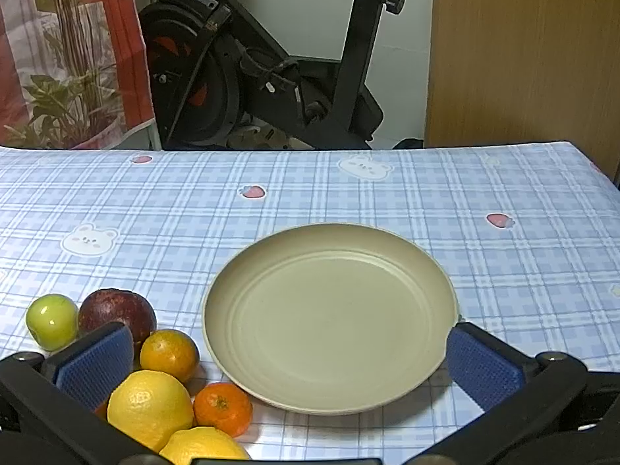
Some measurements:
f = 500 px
Operator: The beige plate at (x=324, y=317) less wide than 6 in? Answer yes or no.
Robot: No
Operator: Which object has the greater depth, the blue checked cloth at (x=547, y=257) or the lemon at (x=149, y=406)? Tell me briefly.
Robot: Looks like the blue checked cloth.
Operator: From the camera, how far is the beige plate at (x=324, y=317)? Measure in inches. Roughly is fine. Answer in a sentence.
Robot: It's 16 in away.
